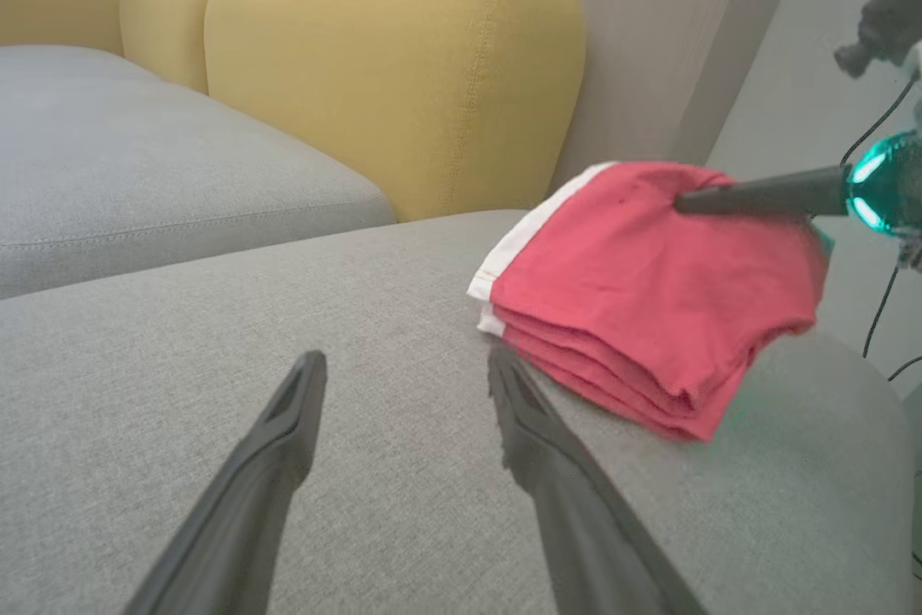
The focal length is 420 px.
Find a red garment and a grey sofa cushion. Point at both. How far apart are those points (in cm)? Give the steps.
Red garment: pixel (641, 293), depth ≈ 23.7 cm
Grey sofa cushion: pixel (65, 402), depth ≈ 19.2 cm
Difference in the image plane ≈ 30.1 cm
Depth difference = 23.7 - 19.2 = 4.5 cm
Distance = sqrt(difference in the image plane^2 + depth difference^2) = sqrt(30.1^2 + 4.5^2) = 30.4 cm
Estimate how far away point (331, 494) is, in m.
0.17
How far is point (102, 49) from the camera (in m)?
2.02
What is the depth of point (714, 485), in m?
0.22
